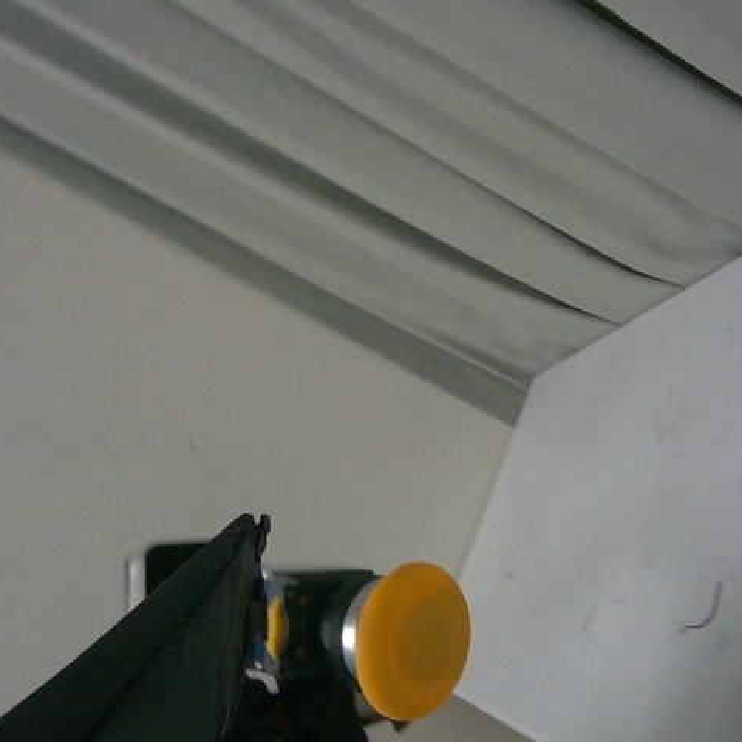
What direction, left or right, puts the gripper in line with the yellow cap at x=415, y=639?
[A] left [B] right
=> A
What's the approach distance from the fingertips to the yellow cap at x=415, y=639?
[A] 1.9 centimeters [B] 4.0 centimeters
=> A
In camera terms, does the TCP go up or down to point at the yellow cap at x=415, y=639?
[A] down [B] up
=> A
